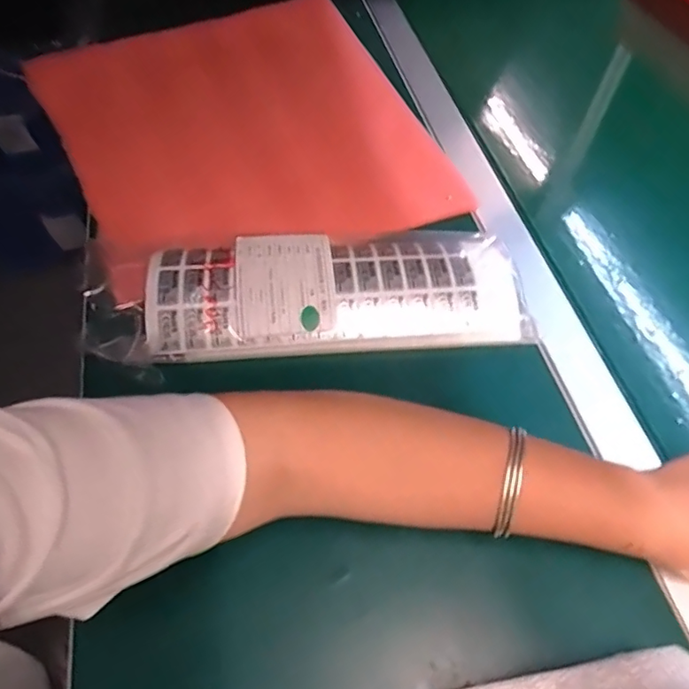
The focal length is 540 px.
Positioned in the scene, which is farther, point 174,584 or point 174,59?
point 174,59

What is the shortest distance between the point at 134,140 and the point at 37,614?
865mm

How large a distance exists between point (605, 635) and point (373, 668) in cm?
13.8

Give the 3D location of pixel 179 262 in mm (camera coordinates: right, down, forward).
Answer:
(-128, -64, 419)

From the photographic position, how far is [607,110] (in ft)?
3.361

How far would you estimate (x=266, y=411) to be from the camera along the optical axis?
0.280 metres

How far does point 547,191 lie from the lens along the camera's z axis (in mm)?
1162

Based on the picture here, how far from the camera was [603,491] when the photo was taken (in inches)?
12.14

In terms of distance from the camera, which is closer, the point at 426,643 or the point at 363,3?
the point at 426,643

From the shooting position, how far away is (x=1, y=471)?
0.615 ft

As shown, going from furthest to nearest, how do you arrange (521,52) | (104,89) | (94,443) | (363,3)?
(521,52), (104,89), (363,3), (94,443)

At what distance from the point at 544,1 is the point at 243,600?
4.844ft

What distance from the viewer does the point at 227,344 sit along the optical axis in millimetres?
399

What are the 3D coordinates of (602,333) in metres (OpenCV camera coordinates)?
(0.203, -0.009, 0.423)

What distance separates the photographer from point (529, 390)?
43.6 cm

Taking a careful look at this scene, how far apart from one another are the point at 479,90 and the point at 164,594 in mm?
1428

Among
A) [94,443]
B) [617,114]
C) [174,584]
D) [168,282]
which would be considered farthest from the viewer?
[617,114]

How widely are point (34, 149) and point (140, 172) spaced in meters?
0.222

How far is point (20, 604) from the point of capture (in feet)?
0.766

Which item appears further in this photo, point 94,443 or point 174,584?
point 174,584

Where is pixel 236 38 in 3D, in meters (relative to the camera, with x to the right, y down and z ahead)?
(-0.138, -0.391, 0.688)

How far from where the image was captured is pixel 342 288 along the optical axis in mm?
415

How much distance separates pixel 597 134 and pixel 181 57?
0.786 m
